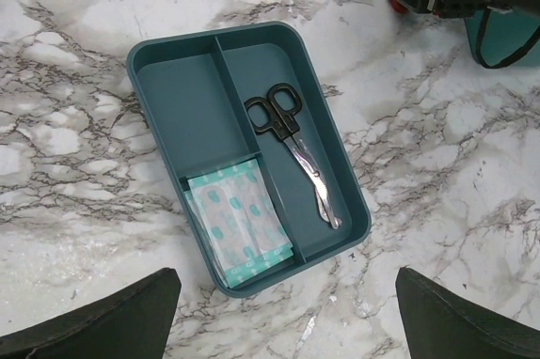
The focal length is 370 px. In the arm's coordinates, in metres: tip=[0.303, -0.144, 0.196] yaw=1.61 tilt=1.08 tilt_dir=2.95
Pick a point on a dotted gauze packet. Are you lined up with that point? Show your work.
Dotted gauze packet: pixel (249, 241)
Going straight down, the gripper lands at: (218, 282)
Error right in the picture: about 0.028 m
Error up in the picture: about 0.035 m
Picture right, in the arm's axes = (cos(yaw), sin(yaw)) = (cos(1.61), sin(1.61)) = (-0.039, 0.999)
Picture up, in the arm's axes = (-sin(yaw), cos(yaw)) = (-0.999, -0.039)
Move = error right * picture right + error up * picture up = 0.028 * (-0.039, 0.999) + 0.035 * (-0.999, -0.039) = (-0.036, 0.027) m
New position = tip + move = (0.303, -0.144) + (-0.036, 0.027) = (0.267, -0.117) m
Length of the move = sqrt((-0.036)^2 + 0.027^2) = 0.045 m
Lined up (within 0.02 m)? 0.045 >= 0.02, so no
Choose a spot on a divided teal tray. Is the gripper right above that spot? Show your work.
Divided teal tray: pixel (193, 80)
Going straight down, the gripper lands at: (218, 282)
Error right in the picture: about -0.025 m
Error up in the picture: about 0.176 m
Picture right, in the arm's axes = (cos(yaw), sin(yaw)) = (cos(1.61), sin(1.61)) = (-0.039, 0.999)
Picture up, in the arm's axes = (-sin(yaw), cos(yaw)) = (-0.999, -0.039)
Move = error right * picture right + error up * picture up = -0.025 * (-0.039, 0.999) + 0.176 * (-0.999, -0.039) = (-0.175, -0.032) m
New position = tip + move = (0.303, -0.144) + (-0.175, -0.032) = (0.128, -0.176) m
Length of the move = sqrt((-0.175)^2 + (-0.032)^2) = 0.178 m
Lined up (within 0.02 m)? 0.178 >= 0.02, so no
